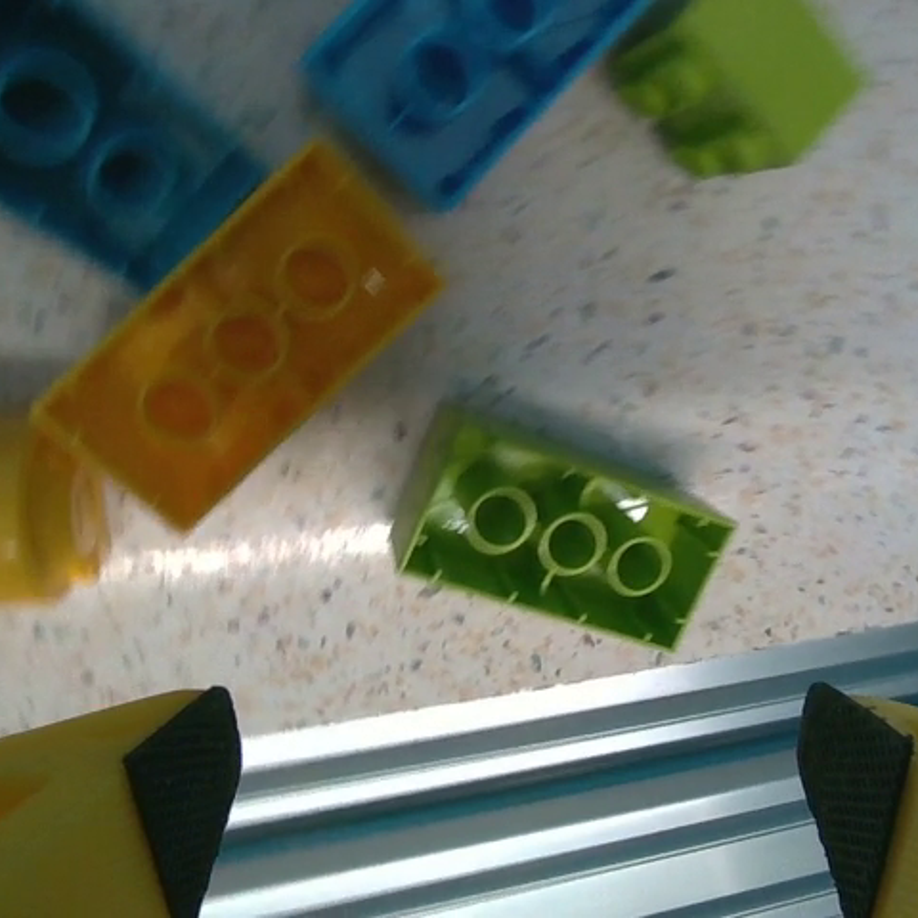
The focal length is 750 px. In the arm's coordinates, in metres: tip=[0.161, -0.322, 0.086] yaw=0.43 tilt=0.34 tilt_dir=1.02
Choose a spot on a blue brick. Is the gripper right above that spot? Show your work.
Blue brick: at (27, 100)
Spot straight below the gripper: (443, 560)
Offset right in the picture ~ -0.058 m
Offset up in the picture ~ 0.078 m
Picture right, in the arm's axes = (cos(yaw), sin(yaw)) = (cos(0.43), sin(0.43)) = (0.909, 0.417)
Picture up, in the arm's axes = (-sin(yaw), cos(yaw)) = (-0.417, 0.909)
Move = offset right * picture right + offset up * picture up = -0.058 * (0.909, 0.417) + 0.078 * (-0.417, 0.909) = (-0.085, 0.047) m
Target = tip + move = (0.161, -0.322) + (-0.085, 0.047) = (0.076, -0.275) m
Distance to move = sqrt((-0.085)**2 + 0.047**2) = 0.097 m
Lined up (within 0.02 m)? 0.097 >= 0.02, so no
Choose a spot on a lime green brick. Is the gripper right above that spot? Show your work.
Lime green brick: at (513, 517)
Spot straight below the gripper: (443, 560)
Offset right in the picture ~ 0.015 m
Offset up in the picture ~ 0.006 m
Picture right, in the arm's axes = (cos(yaw), sin(yaw)) = (cos(0.43), sin(0.43)) = (0.909, 0.417)
Picture up, in the arm's axes = (-sin(yaw), cos(yaw)) = (-0.417, 0.909)
Move = offset right * picture right + offset up * picture up = 0.015 * (0.909, 0.417) + 0.006 * (-0.417, 0.909) = (0.011, 0.012) m
Target = tip + move = (0.161, -0.322) + (0.011, 0.012) = (0.172, -0.310) m
Distance to move = sqrt(0.011**2 + 0.012**2) = 0.016 m
Lined up (within 0.02 m)? 0.016 < 0.02, so yes
